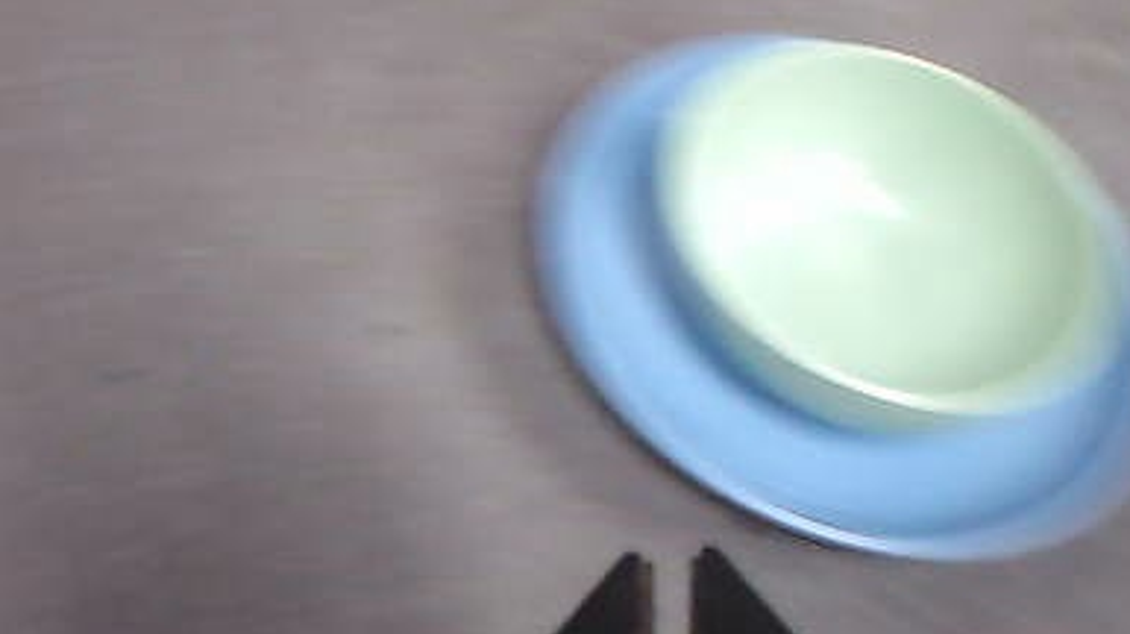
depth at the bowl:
46.1 centimetres
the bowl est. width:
14.5 centimetres
